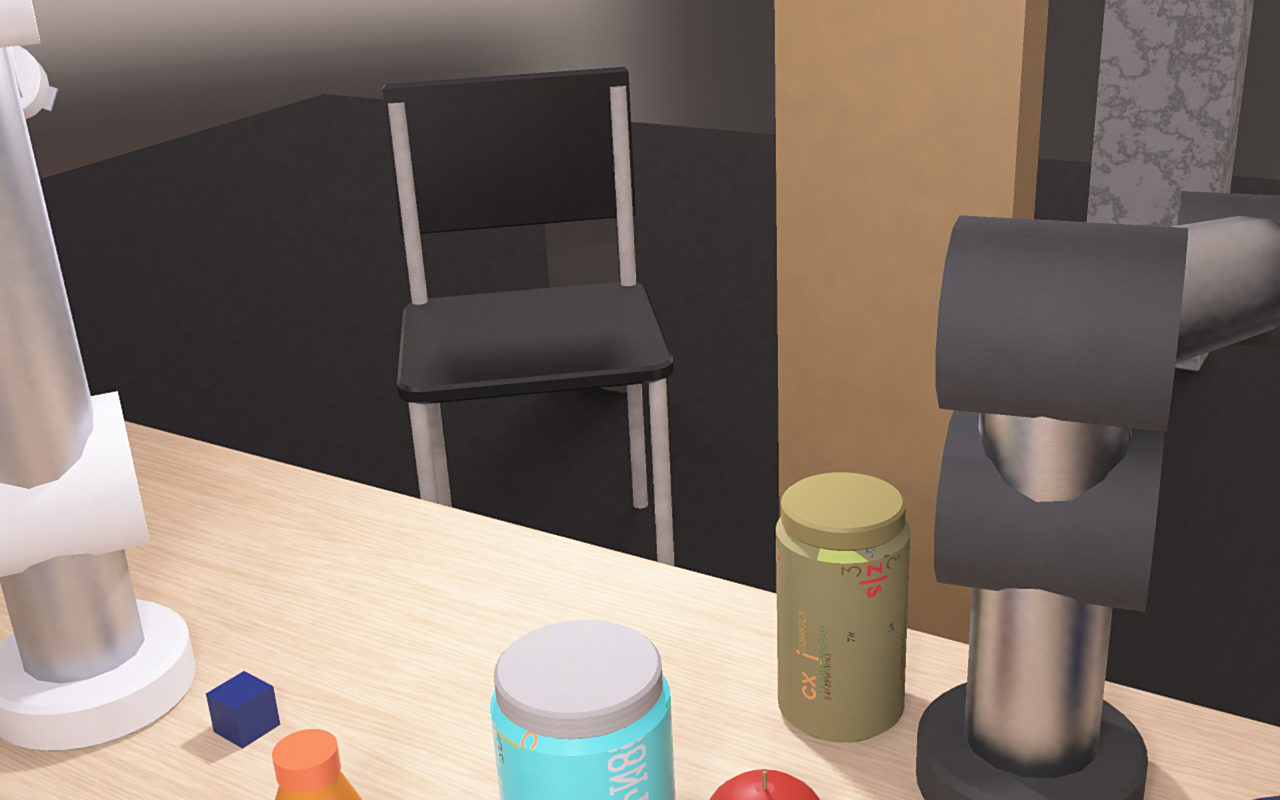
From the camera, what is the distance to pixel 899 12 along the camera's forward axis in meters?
1.673

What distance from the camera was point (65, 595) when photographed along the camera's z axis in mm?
866

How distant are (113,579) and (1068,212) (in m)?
3.914

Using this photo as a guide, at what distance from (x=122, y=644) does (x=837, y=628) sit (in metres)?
0.455

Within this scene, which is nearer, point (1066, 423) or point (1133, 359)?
point (1133, 359)

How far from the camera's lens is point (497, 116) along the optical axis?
2.427m

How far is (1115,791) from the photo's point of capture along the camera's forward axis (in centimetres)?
75.0

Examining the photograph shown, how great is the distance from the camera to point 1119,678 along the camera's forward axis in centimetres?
218.0

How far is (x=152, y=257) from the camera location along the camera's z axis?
4.401 metres

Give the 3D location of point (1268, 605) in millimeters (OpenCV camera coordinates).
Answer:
(1045, 342, 2342)

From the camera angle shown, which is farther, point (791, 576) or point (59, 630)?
point (59, 630)

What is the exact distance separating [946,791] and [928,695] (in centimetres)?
12.5

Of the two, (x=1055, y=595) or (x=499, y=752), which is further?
(x=1055, y=595)

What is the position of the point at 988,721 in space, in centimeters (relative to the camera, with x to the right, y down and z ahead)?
(19.0, 17.5, 76.7)

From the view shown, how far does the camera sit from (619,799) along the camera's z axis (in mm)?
660

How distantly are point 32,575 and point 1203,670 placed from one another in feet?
6.065

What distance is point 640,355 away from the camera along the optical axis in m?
2.262
